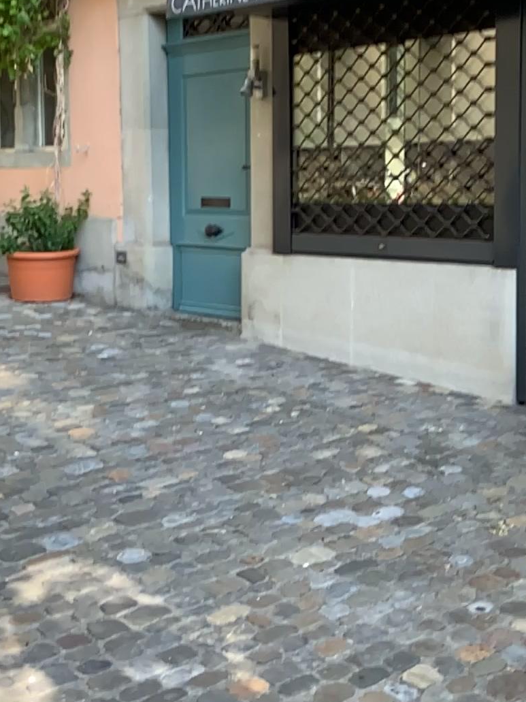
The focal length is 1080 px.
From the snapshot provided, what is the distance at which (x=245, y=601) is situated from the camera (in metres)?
3.08

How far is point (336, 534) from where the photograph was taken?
11.7ft

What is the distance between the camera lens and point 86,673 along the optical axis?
8.84ft

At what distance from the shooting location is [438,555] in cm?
343

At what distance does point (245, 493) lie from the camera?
12.9 ft

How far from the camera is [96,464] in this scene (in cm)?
426

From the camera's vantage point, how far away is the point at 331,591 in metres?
3.16

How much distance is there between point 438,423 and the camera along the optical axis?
493cm

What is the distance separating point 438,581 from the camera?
3241 millimetres
